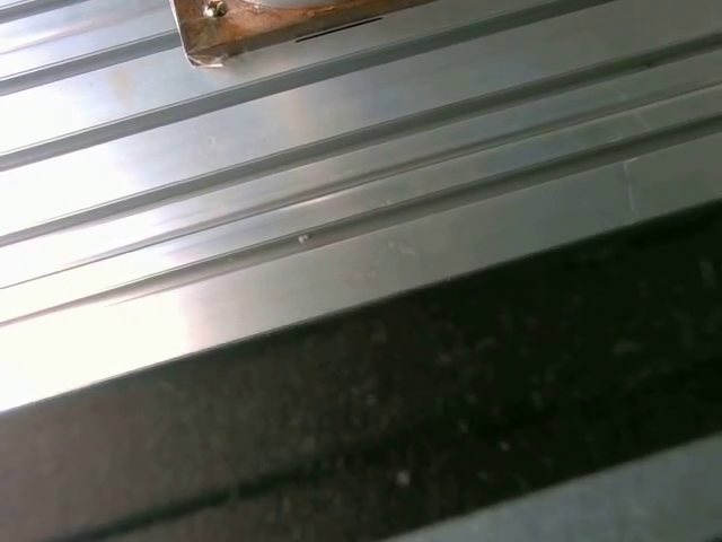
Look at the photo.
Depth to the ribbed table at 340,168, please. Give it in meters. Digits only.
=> 0.210
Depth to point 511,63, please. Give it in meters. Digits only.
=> 0.216
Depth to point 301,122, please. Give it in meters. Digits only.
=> 0.213
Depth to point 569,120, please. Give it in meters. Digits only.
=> 0.212
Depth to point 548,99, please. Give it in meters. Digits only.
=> 0.214
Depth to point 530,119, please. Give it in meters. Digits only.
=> 0.212
